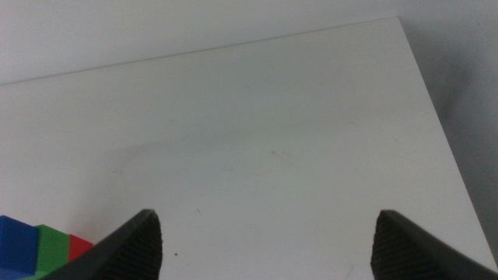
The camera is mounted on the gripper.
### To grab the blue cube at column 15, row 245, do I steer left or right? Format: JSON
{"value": "left"}

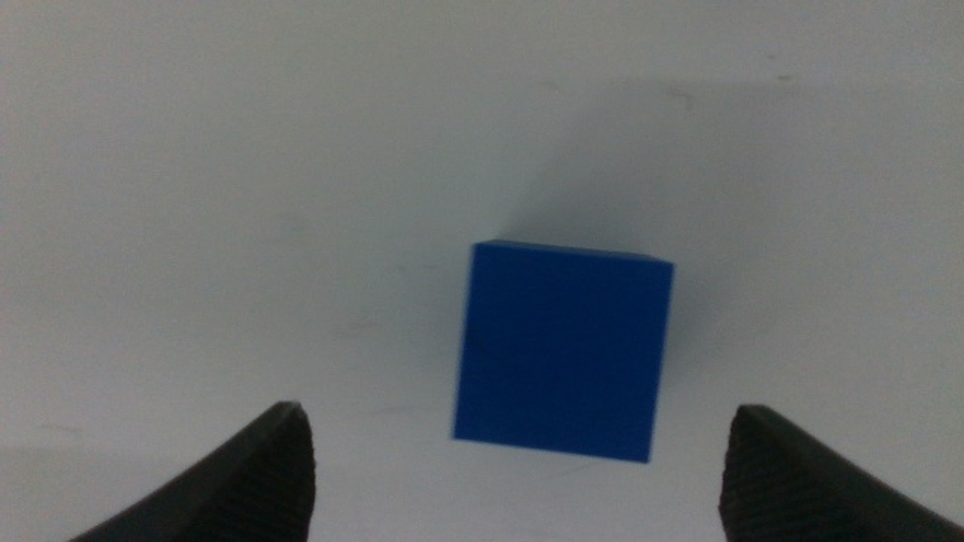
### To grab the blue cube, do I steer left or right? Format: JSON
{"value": "right"}

